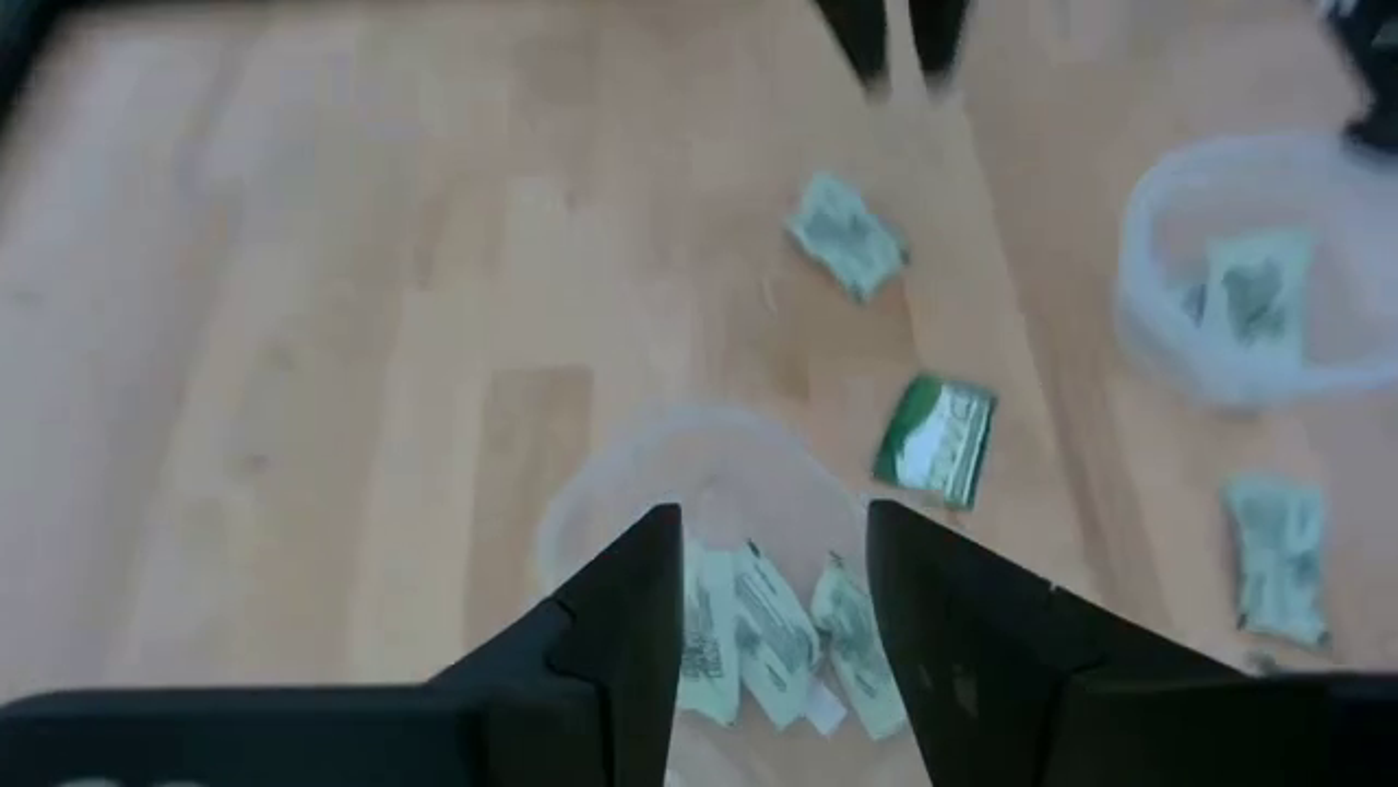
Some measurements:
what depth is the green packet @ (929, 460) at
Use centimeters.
about 27.7 centimeters
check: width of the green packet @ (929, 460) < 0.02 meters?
no
